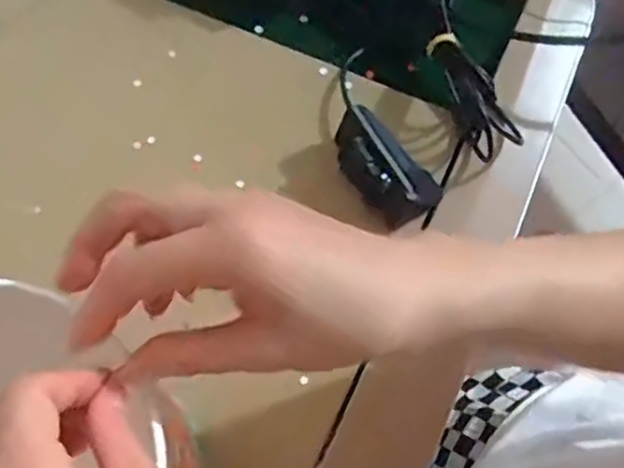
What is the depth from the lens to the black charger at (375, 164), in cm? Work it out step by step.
Edge pixels: (342, 118), (428, 211)
True size across the line of sight ≈ 7.8 cm
Size in pixels = sqrt((428 - 342)^2 + (211 - 118)^2) = 127 px
Focal length ≈ 650 px
Distance = focal length * true size / size in pixels = 650 * 7.8 / 127 = 39.9 cm
